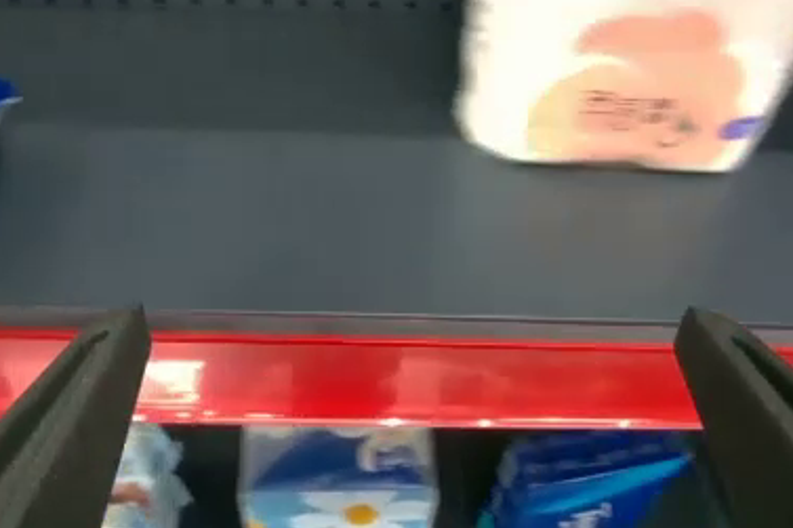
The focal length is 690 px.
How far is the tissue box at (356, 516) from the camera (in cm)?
50.1
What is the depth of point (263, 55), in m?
0.44
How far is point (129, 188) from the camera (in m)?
0.34
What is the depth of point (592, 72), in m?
0.33
